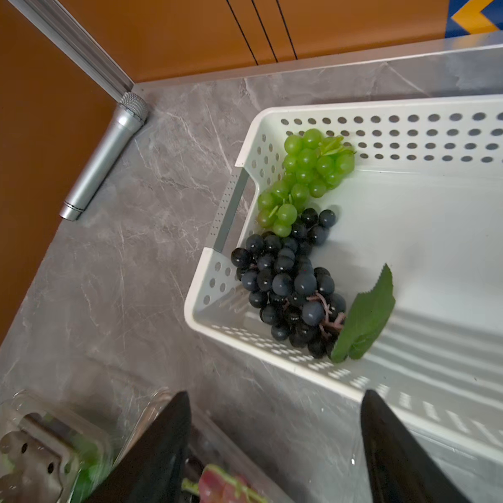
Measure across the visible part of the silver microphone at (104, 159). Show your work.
Physical size: about 23.2 cm
Edges: (71, 220), (140, 97)
Size in pixels = sqrt((140 - 71)^2 + (220 - 97)^2) = 141 px
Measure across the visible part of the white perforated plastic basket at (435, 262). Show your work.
Physical size: about 21.3 cm
Edges: (435, 99), (435, 435)
Size in pixels = 435 - 99 = 336 px
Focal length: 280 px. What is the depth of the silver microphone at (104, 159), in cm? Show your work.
Distance = focal length * physical size / size in pixels = 280 * 23.2 / 141 = 46.1 cm
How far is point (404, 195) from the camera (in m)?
0.285
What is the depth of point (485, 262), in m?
0.240
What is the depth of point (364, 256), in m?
0.282
